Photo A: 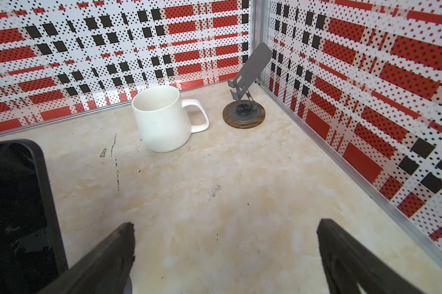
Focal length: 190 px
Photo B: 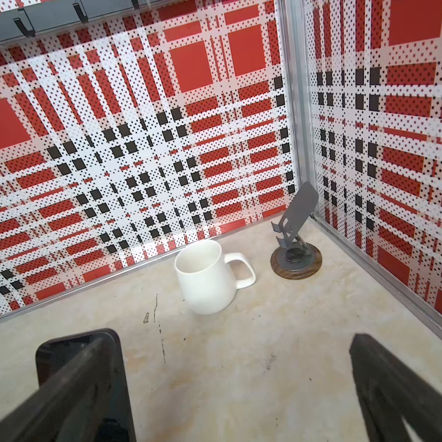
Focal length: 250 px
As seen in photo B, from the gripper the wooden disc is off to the right.
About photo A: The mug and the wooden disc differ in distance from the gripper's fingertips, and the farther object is the wooden disc.
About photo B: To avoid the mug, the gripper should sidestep right.
